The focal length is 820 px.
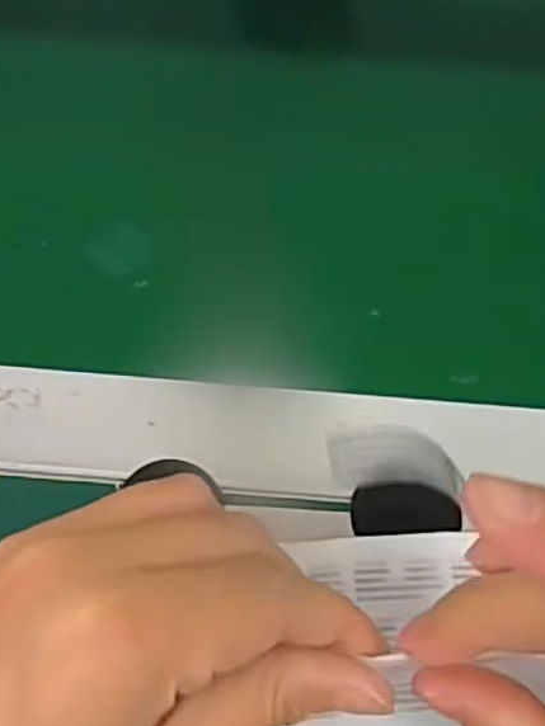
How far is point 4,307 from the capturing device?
2.353ft

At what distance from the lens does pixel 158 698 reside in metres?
0.142

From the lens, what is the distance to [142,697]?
140 millimetres

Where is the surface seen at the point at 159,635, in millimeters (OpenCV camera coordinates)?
(-19, 46, 141)

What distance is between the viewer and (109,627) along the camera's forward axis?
0.139m

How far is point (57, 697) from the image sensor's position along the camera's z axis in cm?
13.5

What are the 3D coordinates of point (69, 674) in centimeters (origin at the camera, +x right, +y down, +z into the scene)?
(-3.3, 5.0, 13.6)

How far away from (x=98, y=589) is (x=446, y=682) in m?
0.073

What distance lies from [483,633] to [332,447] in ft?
0.497

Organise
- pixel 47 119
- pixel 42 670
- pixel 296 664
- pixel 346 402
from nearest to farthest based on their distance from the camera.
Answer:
1. pixel 42 670
2. pixel 296 664
3. pixel 346 402
4. pixel 47 119

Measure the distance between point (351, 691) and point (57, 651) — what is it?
0.060m

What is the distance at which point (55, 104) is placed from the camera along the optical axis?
710 mm

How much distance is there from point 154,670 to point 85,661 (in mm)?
12

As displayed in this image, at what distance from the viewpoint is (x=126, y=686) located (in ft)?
0.454

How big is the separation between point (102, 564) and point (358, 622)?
0.194ft

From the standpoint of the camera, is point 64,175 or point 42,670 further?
point 64,175

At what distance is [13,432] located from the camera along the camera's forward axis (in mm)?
296

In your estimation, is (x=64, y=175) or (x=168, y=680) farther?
(x=64, y=175)

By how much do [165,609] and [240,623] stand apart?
0.054ft

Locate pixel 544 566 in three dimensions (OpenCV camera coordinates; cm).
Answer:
(3.7, 2.8, 11.4)

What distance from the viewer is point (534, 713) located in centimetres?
16.3

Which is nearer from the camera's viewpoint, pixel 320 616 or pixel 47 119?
pixel 320 616

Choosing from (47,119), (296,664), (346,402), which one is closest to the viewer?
(296,664)
